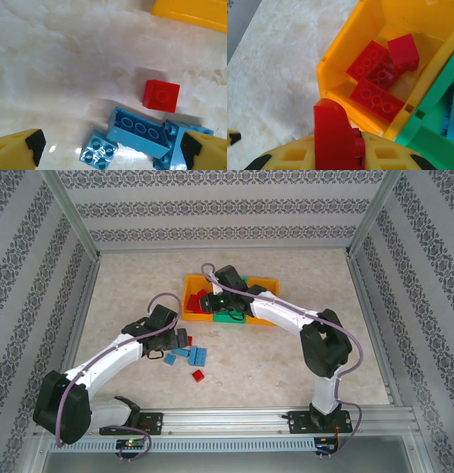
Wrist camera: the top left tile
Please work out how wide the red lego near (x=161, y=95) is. 3.7 centimetres.
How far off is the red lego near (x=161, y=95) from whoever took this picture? 15.2 centimetres.
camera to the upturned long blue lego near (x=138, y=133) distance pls 14.6 centimetres.
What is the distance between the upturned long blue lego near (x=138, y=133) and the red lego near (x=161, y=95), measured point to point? 4.7 centimetres.
